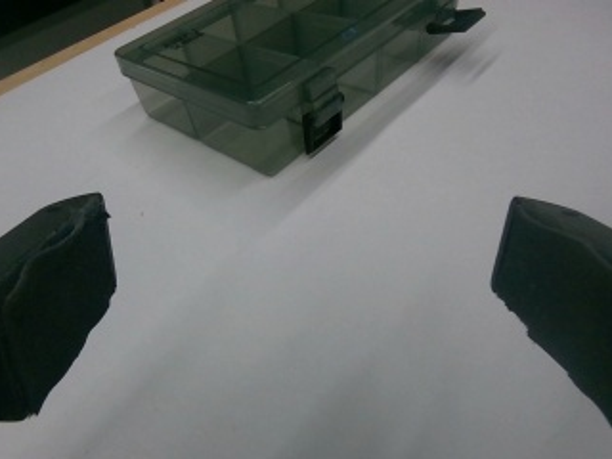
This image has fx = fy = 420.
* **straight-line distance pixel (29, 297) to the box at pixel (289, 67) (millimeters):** 175
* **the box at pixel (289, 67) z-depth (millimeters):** 208
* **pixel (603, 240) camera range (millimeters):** 76
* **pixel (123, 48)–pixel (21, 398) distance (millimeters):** 248
